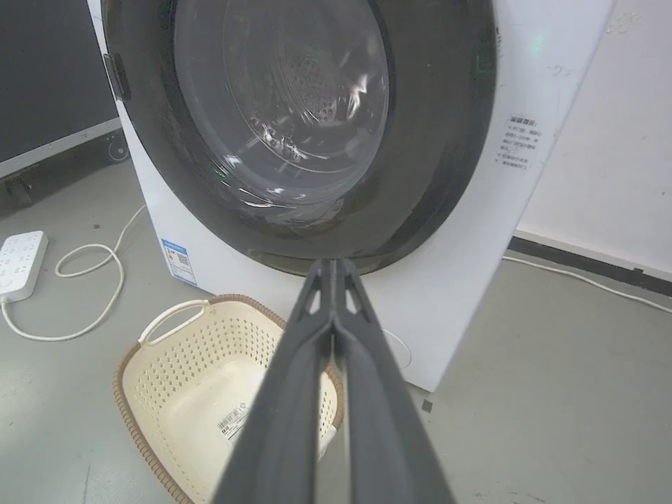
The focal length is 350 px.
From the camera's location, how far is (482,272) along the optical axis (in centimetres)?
42.1

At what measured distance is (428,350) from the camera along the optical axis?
54.5 cm

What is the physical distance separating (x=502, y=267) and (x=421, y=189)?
69.2 centimetres

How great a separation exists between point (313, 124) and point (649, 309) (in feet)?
3.021

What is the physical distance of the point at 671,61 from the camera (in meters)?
0.626

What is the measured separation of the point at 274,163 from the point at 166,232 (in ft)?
1.071

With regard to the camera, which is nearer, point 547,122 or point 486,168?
point 547,122

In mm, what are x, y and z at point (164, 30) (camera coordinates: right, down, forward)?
(-217, -282, 417)

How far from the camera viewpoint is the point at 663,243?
80.4 centimetres

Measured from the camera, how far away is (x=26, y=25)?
2.722 ft

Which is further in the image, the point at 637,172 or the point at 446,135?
the point at 637,172

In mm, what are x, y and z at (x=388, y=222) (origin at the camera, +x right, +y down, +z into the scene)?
(56, -32, 374)

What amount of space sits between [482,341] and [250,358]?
0.481 meters

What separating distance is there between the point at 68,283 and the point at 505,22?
97.8cm

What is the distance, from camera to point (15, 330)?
67.7 cm

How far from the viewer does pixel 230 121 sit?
50.2 cm

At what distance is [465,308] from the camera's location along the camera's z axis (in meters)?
0.464

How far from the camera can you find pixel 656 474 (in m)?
0.542

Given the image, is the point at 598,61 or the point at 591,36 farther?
the point at 598,61

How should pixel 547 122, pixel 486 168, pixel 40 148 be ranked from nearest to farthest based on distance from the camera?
pixel 547 122 → pixel 486 168 → pixel 40 148

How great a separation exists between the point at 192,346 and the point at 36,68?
0.949 m

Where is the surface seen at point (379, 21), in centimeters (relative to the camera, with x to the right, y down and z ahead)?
(3.8, -20.1, 29.5)

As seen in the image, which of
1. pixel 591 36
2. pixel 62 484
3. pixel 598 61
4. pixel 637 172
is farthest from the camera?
pixel 637 172
